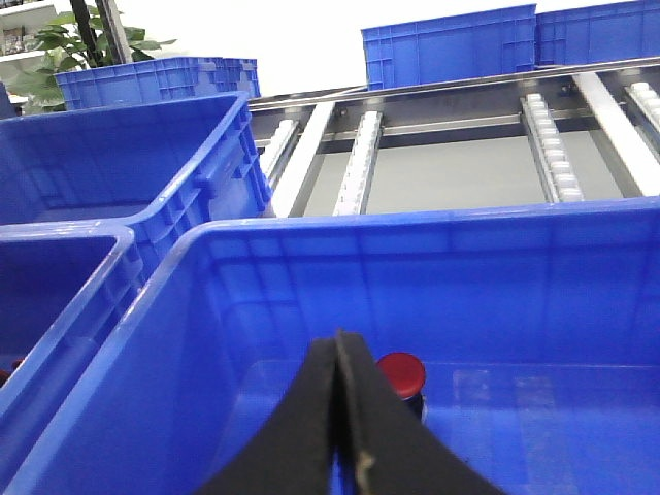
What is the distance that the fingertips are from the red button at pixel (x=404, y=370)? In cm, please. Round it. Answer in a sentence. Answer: It measures 27 centimetres.
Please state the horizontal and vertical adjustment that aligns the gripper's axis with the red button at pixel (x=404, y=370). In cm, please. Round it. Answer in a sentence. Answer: Move the gripper 5 centimetres to the right and 15 centimetres down.
